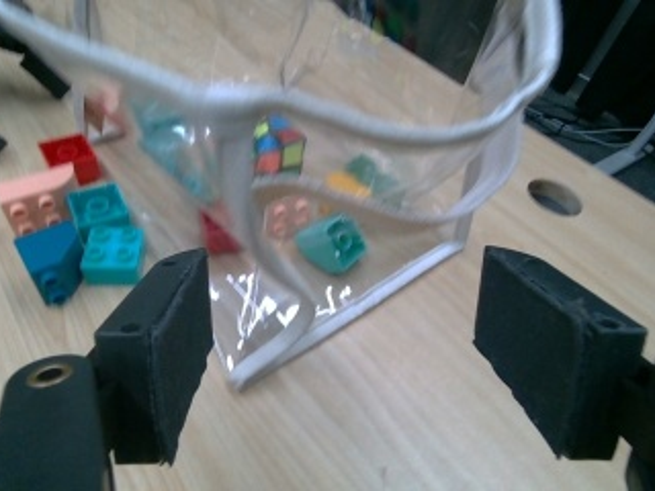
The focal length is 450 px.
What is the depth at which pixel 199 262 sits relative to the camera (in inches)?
3.51

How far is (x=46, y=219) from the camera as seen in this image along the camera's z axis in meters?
0.28

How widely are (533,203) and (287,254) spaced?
231 mm

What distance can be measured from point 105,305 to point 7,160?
16.0 centimetres

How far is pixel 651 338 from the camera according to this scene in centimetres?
31.8

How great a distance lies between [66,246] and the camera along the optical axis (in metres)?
0.24

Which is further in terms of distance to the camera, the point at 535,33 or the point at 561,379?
the point at 535,33

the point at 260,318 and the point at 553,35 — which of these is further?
the point at 260,318

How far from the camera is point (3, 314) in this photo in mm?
242

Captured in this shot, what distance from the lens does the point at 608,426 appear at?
72 millimetres

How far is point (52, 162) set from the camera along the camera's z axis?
11.96 inches

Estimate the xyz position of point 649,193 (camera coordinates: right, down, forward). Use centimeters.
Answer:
(114.3, -18.6, 162.8)

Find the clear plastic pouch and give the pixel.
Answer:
(445, 154)

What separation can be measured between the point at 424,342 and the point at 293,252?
0.10 metres

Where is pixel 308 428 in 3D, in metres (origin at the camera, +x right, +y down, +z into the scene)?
(-0.010, 0.096, 0.233)

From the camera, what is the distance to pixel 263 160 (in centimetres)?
29.1

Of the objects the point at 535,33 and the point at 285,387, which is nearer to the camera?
the point at 535,33

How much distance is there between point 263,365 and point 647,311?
0.939ft
